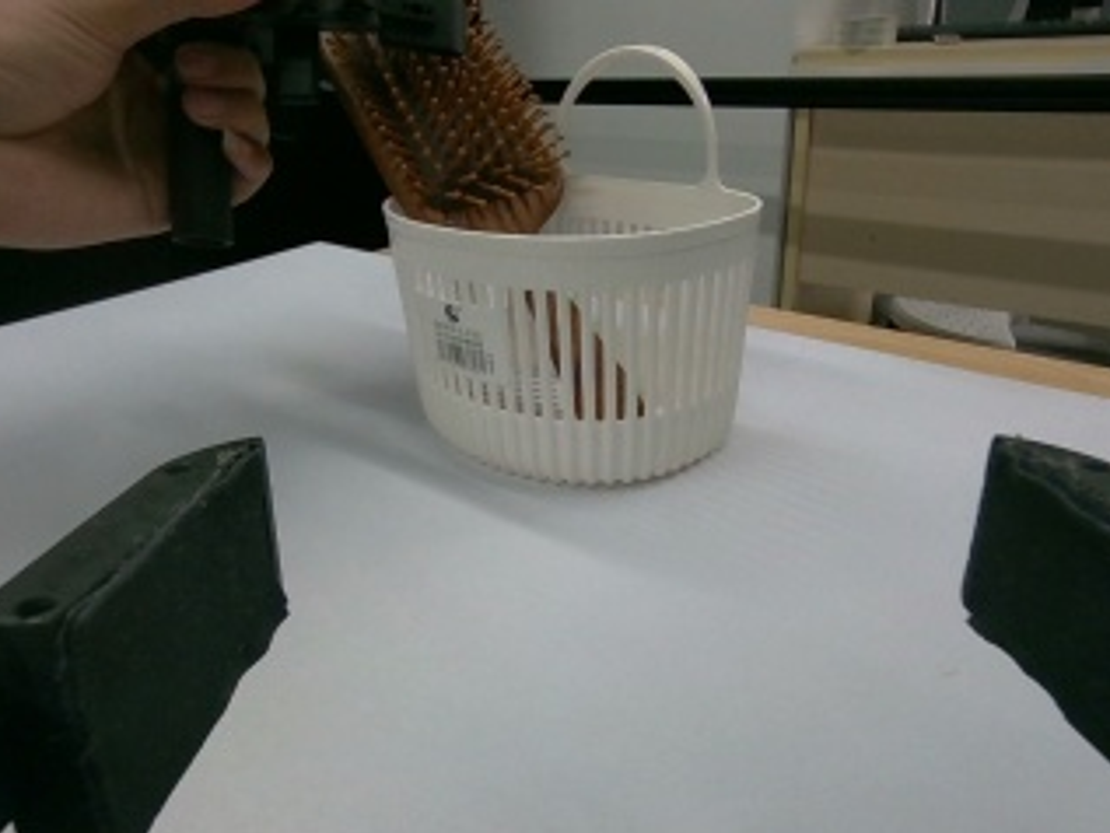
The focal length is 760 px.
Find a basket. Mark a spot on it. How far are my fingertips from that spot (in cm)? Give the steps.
Where the fingertips would meet: pixel (615, 463), depth ≈ 11.2 cm
Basket: pixel (576, 323), depth ≈ 26.8 cm
Forward = object depth − fingertip depth = 26.8 − 11.2 = 15.6 cm
Right of the fingertips ≈ -0.2 cm
Down from the fingertips ≈ -4.0 cm
Distance = √(forward² + right² + down²) = √(15.6² + (-0.2)² + (-4.0)²) = 16.1 cm
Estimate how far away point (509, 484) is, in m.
0.31
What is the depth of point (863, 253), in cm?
141.6
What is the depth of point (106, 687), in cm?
6.2
